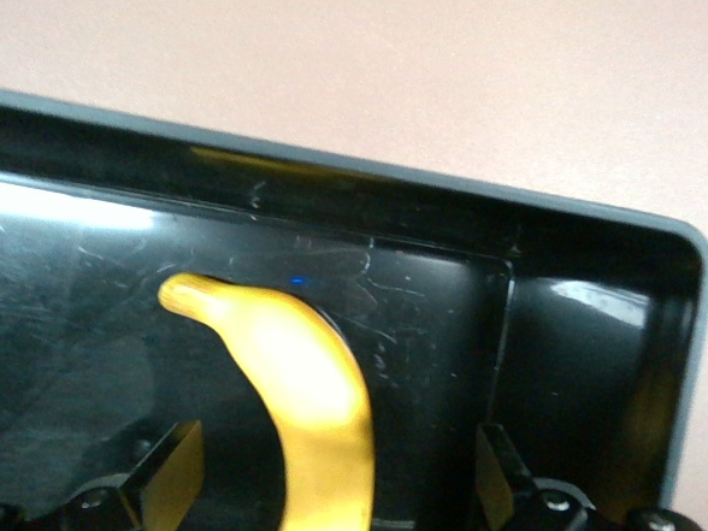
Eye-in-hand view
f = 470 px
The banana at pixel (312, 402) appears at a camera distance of 15.7 cm.
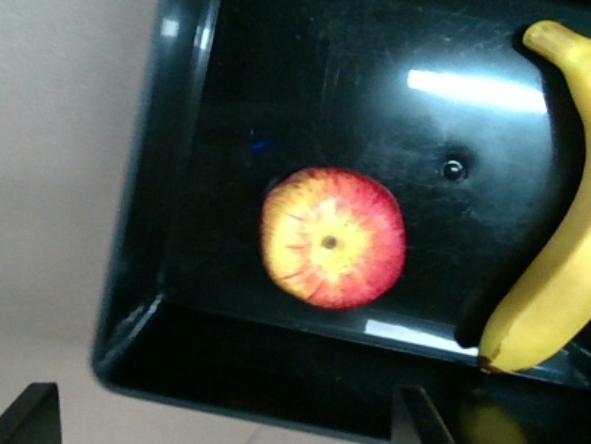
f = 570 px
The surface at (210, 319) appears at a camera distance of 32.3 cm.
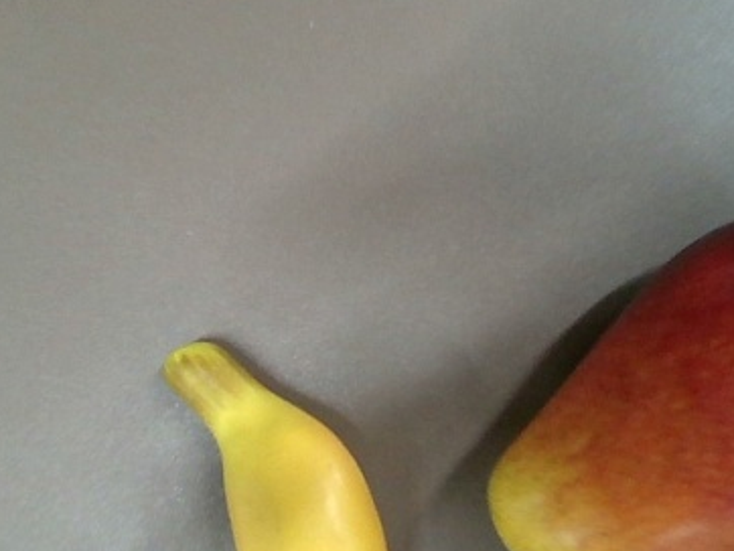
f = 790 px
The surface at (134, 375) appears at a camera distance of 22.8 cm.
